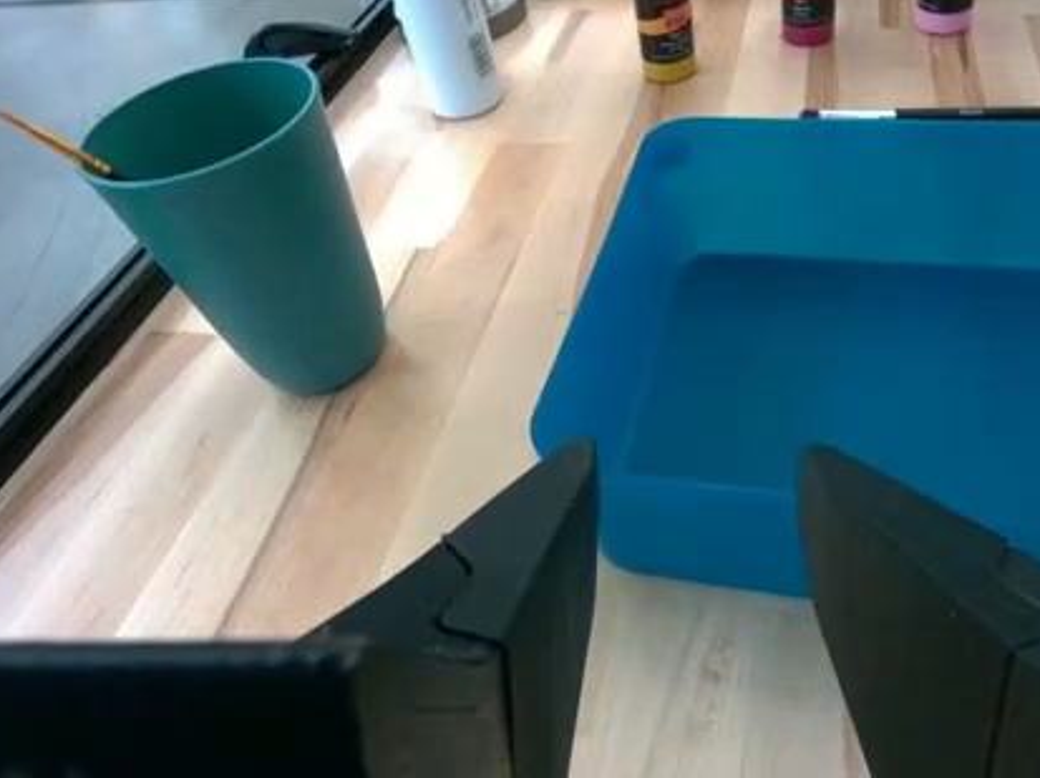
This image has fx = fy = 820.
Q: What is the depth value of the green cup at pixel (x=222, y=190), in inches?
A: About 11 in
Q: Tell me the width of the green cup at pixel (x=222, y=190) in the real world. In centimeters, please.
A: About 8 cm
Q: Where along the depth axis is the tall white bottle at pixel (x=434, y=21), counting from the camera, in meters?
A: About 0.46 m
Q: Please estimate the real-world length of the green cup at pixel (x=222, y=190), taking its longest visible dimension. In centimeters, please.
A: About 13 cm
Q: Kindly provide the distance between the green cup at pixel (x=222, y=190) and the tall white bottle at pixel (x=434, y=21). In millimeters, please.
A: About 230 mm
